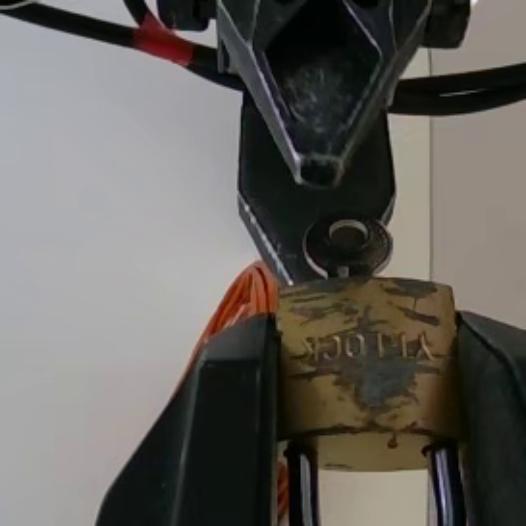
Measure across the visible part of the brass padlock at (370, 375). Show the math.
Physical span ≈ 2.4 cm
Edges: (368, 280), (372, 469)
Span in the image = √((372 − 368)² + (469 − 280)²) = 189 px
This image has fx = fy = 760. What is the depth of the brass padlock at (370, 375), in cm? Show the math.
Distance from the camera = focal length × physical span ÷ span in the image = 760 × 2.4 ÷ 189 = 9.7 cm
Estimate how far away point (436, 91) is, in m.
0.194
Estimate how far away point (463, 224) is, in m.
0.438
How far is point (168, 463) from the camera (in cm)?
6.9
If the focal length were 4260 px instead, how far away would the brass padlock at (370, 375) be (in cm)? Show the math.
Distance from the camera = focal length × physical span ÷ span in the image = 4260 × 2.4 ÷ 189 = 54.1 cm
